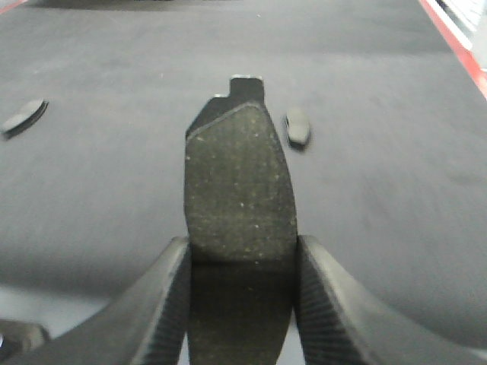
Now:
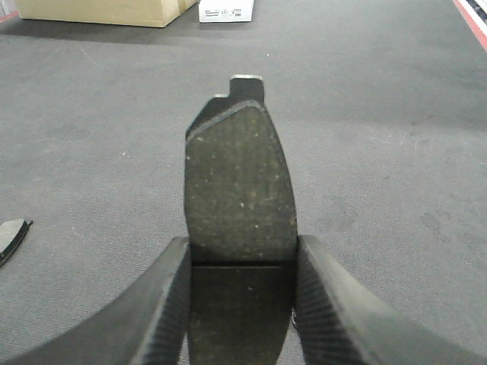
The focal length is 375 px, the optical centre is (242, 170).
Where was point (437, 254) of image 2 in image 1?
[377, 113]
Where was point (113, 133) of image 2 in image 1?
[150, 64]
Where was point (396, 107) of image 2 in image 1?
[356, 44]
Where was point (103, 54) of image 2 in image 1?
[126, 18]
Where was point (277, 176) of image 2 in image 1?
moved
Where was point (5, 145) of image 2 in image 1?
[71, 73]
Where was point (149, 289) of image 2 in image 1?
on the gripper
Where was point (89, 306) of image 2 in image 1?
[161, 144]
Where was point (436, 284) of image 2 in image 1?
[375, 125]
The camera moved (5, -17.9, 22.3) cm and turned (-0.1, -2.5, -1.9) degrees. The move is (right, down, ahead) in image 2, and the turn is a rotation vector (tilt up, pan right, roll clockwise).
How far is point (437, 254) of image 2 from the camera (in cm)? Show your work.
In image 1: (377, 113)
Lens distortion: small
Without the rotation = (377, 113) rotated by (0.1, 2.5, 1.9) degrees = (398, 116)
Parallax in y = 116 − 254 = -138 px
Pixels from centre = 116 − 170 = -54 px
Depth = (focal length × move down − pixels from centre × move ahead) ÷ parallax = (375 × (-17.9) − (-54) × 22.3) ÷ (-138) = (-6712.5 − (-1204.2)) ÷ (-138) = -5508.3 ÷ (-138) = 39.9 cm
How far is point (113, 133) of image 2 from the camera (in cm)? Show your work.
In image 1: (150, 64)
Lens distortion: small
Without the rotation = (150, 64) rotated by (0.1, 2.5, 1.9) degrees = (171, 62)
Parallax in y = 62 − 133 = -71 px
Pixels from centre = 62 − 170 = -108 px
Depth = (focal length × move down − pixels from centre × move ahead) ÷ parallax = (375 × (-17.9) − (-108) × 22.3) ÷ (-71) = (-6712.5 − (-2408.4)) ÷ (-71) = -4304.1 ÷ (-71) = 60.6 cm
